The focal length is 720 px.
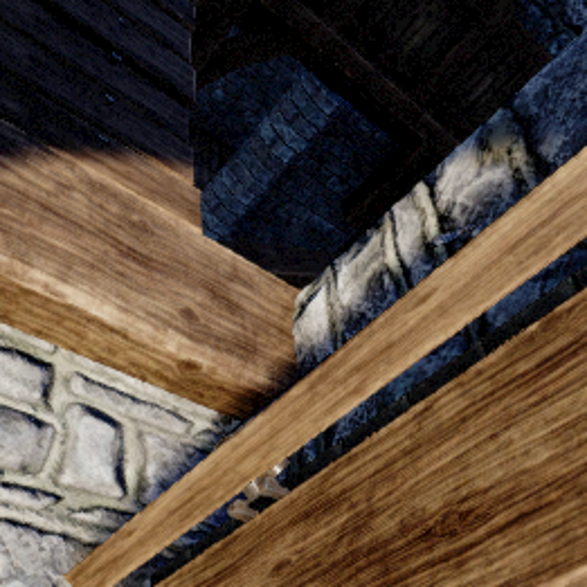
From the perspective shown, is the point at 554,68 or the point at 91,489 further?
the point at 554,68

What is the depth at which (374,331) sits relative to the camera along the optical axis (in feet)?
3.70

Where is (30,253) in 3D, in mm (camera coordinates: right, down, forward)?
(-687, -86, 1967)

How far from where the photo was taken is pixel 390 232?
2376 mm

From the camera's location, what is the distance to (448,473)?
0.97 metres

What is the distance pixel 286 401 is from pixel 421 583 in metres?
0.42

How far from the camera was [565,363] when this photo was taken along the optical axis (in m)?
0.91

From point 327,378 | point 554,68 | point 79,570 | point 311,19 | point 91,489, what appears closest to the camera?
point 327,378

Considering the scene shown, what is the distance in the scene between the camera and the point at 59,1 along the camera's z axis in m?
2.94

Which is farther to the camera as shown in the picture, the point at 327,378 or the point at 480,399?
the point at 327,378

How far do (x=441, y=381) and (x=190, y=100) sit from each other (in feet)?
7.31

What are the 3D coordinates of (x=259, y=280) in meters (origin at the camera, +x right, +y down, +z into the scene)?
(-0.12, -0.02, 2.64)

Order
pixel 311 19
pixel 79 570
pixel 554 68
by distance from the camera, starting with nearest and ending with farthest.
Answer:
1. pixel 79 570
2. pixel 554 68
3. pixel 311 19

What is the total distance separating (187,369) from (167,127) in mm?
1115

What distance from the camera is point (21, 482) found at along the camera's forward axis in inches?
68.3

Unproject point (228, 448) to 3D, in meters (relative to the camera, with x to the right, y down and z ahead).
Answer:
(-0.12, 0.30, 1.32)

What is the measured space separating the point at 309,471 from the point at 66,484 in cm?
71

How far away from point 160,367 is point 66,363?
0.27 metres

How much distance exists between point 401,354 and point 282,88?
11.5 meters

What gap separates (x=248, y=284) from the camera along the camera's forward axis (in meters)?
2.58

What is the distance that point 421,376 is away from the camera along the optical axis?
6.38 feet

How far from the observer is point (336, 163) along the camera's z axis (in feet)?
29.5

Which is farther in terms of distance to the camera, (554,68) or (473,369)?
(554,68)
